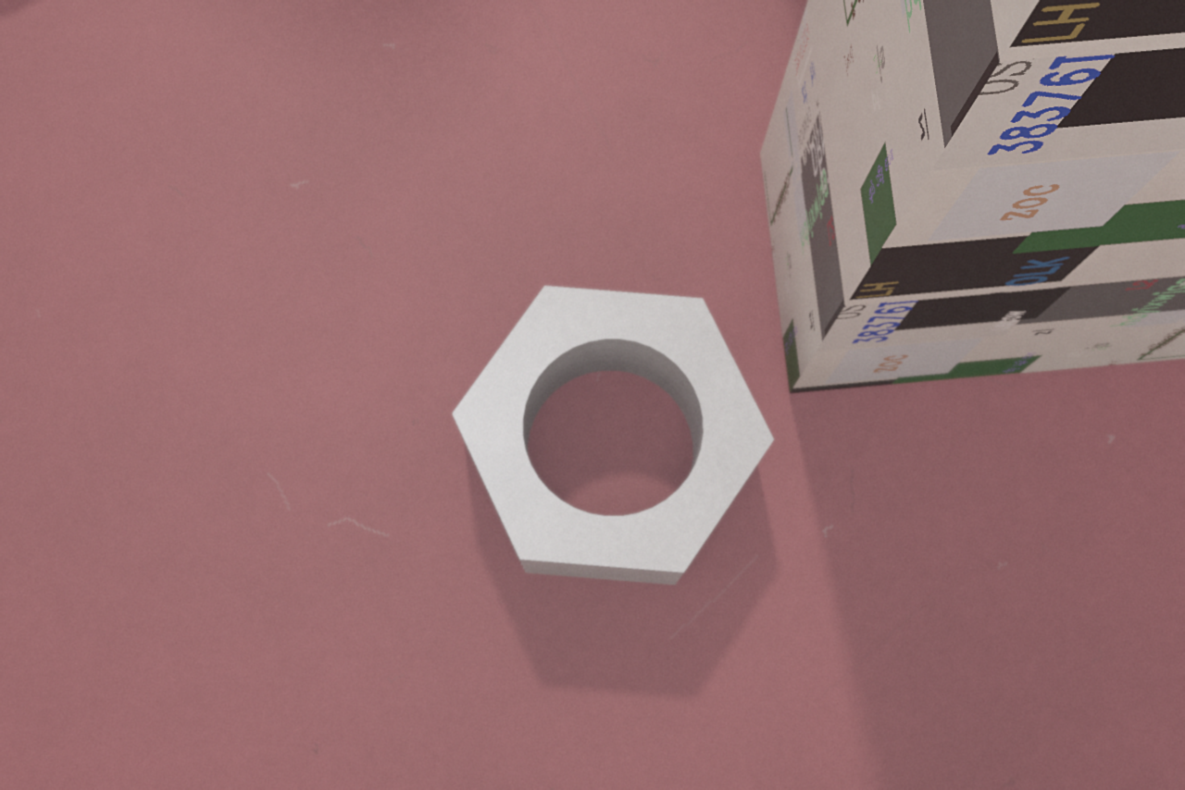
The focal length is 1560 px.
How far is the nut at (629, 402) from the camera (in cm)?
21.5
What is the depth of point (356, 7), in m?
0.25
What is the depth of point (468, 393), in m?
0.21
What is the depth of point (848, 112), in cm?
17.4
